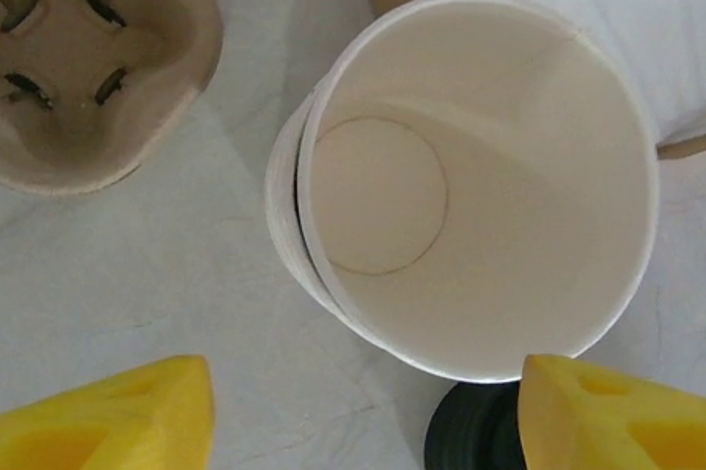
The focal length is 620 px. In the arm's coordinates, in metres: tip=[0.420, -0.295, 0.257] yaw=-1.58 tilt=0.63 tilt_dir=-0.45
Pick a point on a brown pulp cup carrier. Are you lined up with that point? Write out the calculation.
Brown pulp cup carrier: pixel (46, 35)
Spot straight below the gripper: (226, 273)
Gap right in the picture: about -0.082 m
Gap up in the picture: about 0.105 m
Picture right, in the arm's axes = (cos(yaw), sin(yaw)) = (cos(-1.58), sin(-1.58)) = (-0.009, -1.000)
Picture up, in the arm's axes = (-sin(yaw), cos(yaw)) = (1.000, -0.009)
Move = gap right * picture right + gap up * picture up = -0.082 * (-0.009, -1.000) + 0.105 * (1.000, -0.009) = (0.106, 0.081) m
Goal = tip + move = (0.420, -0.295) + (0.106, 0.081) = (0.526, -0.214) m
Length of the move = sqrt(0.106^2 + 0.081^2) = 0.133 m
Lined up (within 0.02 m)? 0.133 >= 0.02, so no
